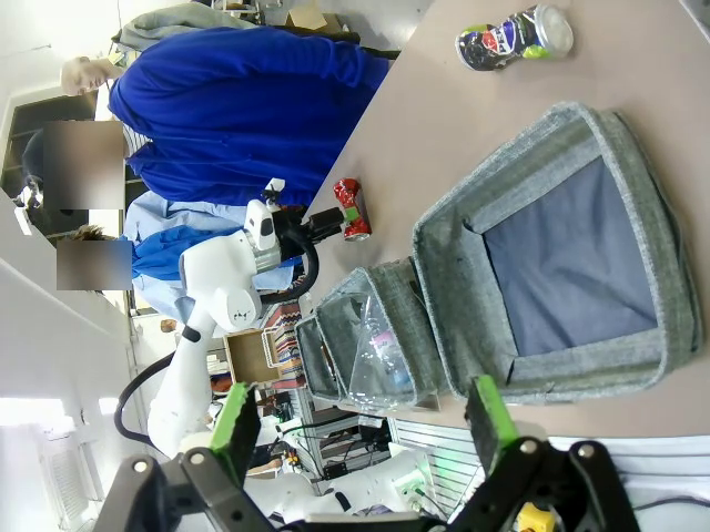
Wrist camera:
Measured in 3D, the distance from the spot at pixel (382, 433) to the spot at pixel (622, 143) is two hundred forty-nine centimetres.
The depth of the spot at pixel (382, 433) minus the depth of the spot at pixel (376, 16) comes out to sixty-nine centimetres.
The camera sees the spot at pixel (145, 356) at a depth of five hundred twenty-one centimetres.
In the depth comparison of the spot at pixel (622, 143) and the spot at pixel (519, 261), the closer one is the spot at pixel (622, 143).
